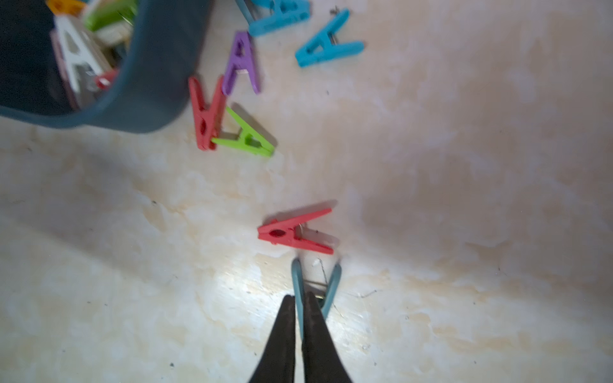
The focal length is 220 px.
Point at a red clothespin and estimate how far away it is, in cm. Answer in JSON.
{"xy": [207, 117], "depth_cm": 16.7}
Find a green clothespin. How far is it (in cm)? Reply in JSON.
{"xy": [250, 141], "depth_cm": 17.1}
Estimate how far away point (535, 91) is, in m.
0.15
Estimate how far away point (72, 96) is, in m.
0.18
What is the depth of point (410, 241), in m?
0.16
